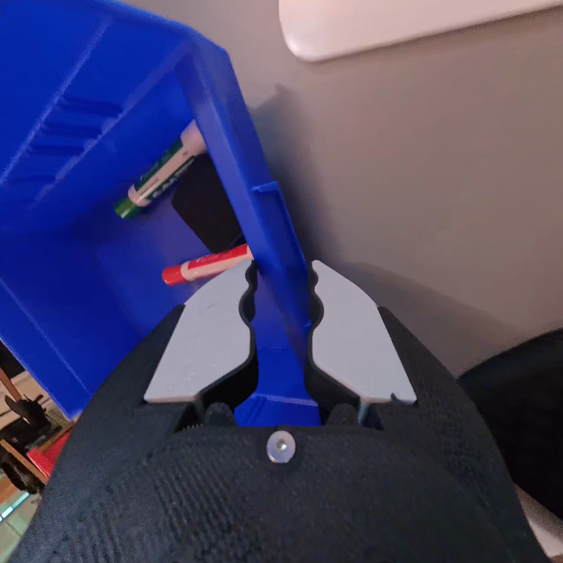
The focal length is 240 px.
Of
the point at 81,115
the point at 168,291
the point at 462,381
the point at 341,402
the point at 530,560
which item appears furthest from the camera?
the point at 168,291

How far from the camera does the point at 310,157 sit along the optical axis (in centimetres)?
14.3

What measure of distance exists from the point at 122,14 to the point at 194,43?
2.5cm

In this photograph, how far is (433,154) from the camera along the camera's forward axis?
0.119 m

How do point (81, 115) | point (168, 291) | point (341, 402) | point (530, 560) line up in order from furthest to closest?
point (168, 291)
point (81, 115)
point (341, 402)
point (530, 560)

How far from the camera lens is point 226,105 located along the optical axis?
10.7 centimetres

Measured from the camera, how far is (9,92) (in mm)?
95

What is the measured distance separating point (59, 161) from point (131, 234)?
0.304 feet

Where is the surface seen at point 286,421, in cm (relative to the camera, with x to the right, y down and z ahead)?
(0.4, 9.4, 16.3)

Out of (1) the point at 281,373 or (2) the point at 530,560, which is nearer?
(2) the point at 530,560

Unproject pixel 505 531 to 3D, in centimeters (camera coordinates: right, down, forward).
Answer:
(3.9, 4.4, 4.3)

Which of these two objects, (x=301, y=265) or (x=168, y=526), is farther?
(x=301, y=265)

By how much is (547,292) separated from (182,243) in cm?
24.2

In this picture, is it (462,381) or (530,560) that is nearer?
(530,560)

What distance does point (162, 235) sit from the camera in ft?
0.718

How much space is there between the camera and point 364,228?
14.8cm

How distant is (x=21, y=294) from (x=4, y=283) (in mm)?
15

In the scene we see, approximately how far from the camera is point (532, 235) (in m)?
0.116

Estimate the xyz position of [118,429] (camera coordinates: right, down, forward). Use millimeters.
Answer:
(-37, 34, 56)

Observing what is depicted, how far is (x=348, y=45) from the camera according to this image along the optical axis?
0.371 ft

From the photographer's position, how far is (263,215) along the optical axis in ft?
0.395

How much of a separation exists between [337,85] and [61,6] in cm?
10.8

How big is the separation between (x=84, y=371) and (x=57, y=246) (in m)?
0.137
